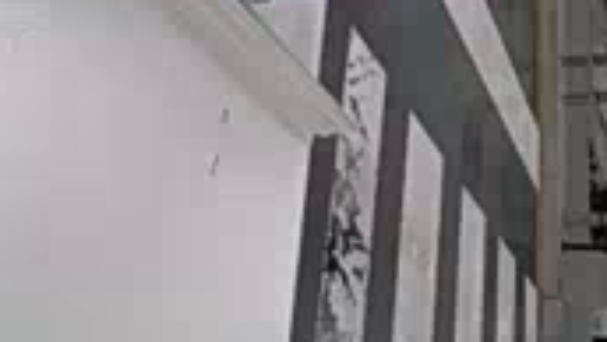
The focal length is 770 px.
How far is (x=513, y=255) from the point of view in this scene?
5414 millimetres

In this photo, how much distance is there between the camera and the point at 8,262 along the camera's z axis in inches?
13.23

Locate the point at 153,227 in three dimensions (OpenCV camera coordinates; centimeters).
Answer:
(-8.8, 3.3, 44.0)

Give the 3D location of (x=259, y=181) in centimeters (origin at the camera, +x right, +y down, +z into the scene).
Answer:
(-3.4, 0.7, 55.8)

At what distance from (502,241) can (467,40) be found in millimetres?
1371

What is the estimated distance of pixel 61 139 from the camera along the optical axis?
36.9 centimetres

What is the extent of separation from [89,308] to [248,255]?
0.17m

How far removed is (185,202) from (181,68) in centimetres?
8.3

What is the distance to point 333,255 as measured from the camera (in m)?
2.62

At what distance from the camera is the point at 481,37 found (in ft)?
15.96

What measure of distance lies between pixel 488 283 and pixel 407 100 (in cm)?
170.6

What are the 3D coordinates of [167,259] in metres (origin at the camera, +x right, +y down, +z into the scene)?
(-0.081, 0.052, 0.451)

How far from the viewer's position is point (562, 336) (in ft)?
21.81

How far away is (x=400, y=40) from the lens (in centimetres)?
336.2

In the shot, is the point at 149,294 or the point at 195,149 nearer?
the point at 149,294

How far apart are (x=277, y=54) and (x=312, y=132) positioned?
0.418 ft

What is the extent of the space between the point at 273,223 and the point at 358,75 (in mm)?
2359

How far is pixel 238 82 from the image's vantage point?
53.6 centimetres

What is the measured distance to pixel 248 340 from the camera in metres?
0.54
